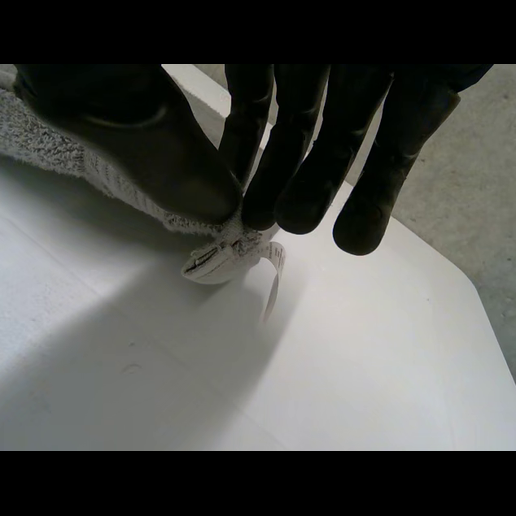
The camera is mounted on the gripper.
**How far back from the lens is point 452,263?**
61.5 centimetres.

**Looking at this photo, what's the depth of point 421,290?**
I'd say 43.1 centimetres.

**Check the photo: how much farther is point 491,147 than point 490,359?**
12.9 centimetres.

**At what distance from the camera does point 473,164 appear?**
Looks like 54.4 centimetres.

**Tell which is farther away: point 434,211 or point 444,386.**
Point 434,211.

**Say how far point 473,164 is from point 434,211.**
approx 9.8 centimetres

